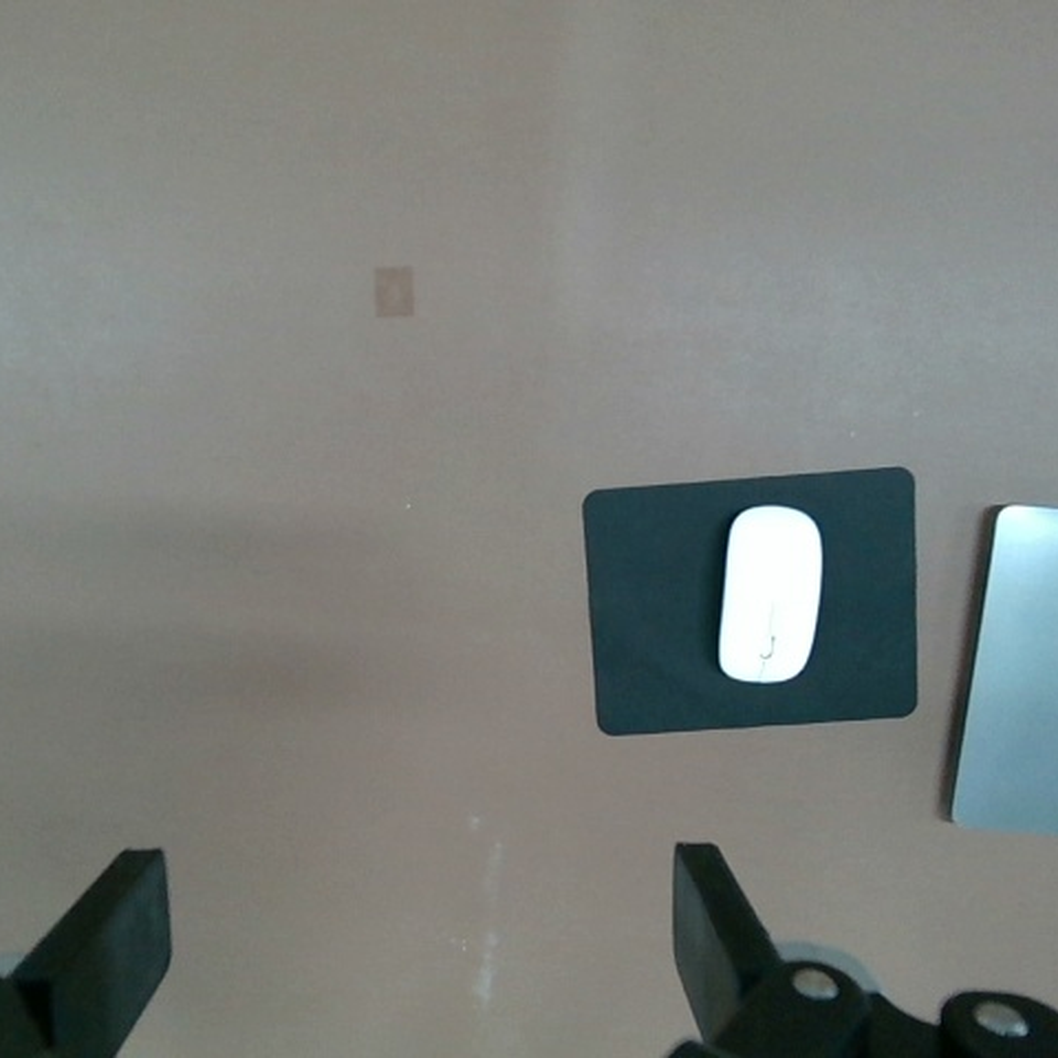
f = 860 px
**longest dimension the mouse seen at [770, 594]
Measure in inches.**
approx. 4.4 inches

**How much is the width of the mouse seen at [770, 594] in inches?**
approx. 2.3 inches

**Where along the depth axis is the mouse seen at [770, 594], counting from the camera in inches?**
approx. 20.8 inches

